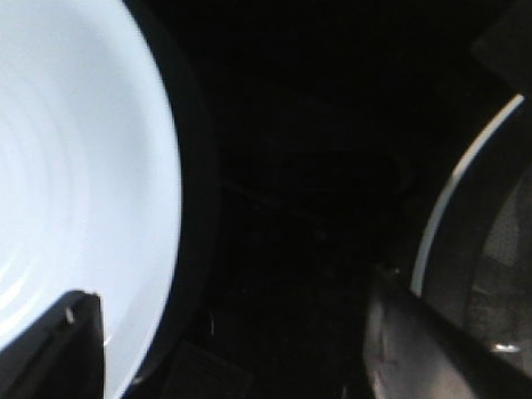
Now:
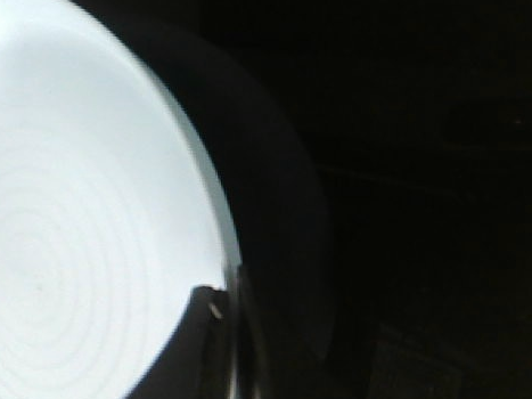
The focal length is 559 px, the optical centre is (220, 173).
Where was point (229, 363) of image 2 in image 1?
on the gripper
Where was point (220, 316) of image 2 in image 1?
on the gripper
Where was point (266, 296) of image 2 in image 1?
on the gripper
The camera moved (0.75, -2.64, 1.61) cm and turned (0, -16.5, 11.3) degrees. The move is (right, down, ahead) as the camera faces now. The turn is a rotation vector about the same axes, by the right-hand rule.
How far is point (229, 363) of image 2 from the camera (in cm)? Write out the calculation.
Match in image 1: it moves with the camera, so can't triangulate
Estimated depth ≈ 9.5 cm
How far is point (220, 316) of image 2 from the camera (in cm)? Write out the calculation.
Match in image 1: it moves with the camera, so can't triangulate
Estimated depth ≈ 9.7 cm
